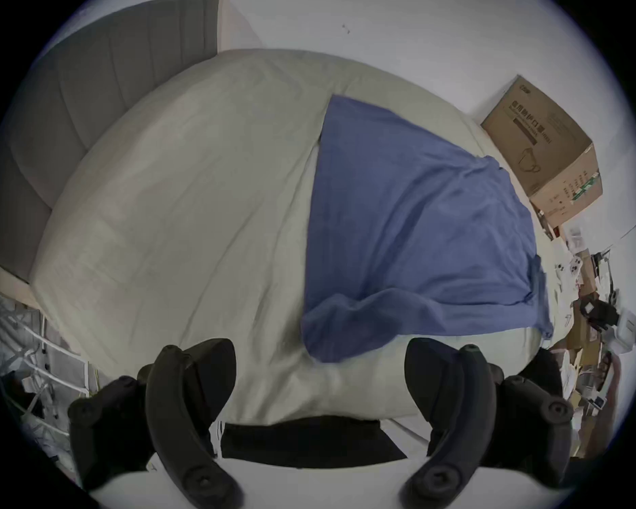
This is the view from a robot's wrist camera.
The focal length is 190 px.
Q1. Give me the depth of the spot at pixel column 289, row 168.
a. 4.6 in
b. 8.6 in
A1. b. 8.6 in

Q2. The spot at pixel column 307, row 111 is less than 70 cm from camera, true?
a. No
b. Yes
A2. b. Yes

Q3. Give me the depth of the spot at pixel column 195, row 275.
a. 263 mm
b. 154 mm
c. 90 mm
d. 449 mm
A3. b. 154 mm

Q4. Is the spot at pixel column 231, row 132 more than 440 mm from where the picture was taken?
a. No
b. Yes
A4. a. No

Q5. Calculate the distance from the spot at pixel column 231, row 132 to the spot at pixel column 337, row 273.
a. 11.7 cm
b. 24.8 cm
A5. b. 24.8 cm

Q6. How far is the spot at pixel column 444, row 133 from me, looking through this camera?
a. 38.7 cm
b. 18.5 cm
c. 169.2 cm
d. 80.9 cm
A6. a. 38.7 cm

